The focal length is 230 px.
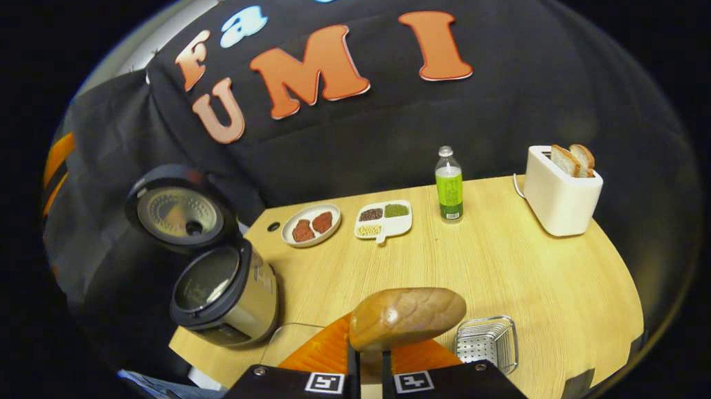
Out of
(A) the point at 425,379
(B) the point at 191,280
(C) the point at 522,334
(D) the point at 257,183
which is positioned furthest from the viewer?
(D) the point at 257,183

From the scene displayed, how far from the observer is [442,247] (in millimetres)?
456

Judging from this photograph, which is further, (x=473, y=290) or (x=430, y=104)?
(x=430, y=104)

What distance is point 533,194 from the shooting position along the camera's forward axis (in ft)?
1.376

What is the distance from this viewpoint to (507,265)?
0.344 metres

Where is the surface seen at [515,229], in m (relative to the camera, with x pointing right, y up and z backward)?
(0.373, -0.074, -0.416)

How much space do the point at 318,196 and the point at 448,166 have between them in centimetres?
57.8

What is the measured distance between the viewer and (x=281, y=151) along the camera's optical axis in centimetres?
78.8

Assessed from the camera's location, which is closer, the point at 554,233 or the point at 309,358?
the point at 309,358

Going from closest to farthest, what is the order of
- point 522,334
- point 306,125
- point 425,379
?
1. point 425,379
2. point 522,334
3. point 306,125

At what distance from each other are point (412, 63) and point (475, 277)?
0.652 m

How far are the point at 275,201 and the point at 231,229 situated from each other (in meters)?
0.565

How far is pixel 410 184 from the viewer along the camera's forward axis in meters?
0.789

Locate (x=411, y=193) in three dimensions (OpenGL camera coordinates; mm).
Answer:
(183, 22, -711)

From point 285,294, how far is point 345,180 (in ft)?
1.691

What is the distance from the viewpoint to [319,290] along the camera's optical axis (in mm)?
450

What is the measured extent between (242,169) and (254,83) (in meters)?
0.422

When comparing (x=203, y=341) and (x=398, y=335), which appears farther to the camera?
(x=203, y=341)

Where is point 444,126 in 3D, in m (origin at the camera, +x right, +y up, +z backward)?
(0.277, 0.267, -0.633)

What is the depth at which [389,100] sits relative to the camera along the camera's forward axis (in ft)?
2.021

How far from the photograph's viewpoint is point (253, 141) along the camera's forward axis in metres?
0.771

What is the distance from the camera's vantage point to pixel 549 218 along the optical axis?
337mm

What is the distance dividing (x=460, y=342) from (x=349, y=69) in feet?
2.568
